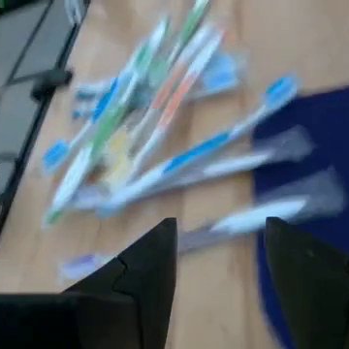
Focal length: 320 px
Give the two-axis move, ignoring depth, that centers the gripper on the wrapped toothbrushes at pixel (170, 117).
Left 2.7 cm / up 1.0 cm.
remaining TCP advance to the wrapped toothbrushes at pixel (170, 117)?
16.3 cm.
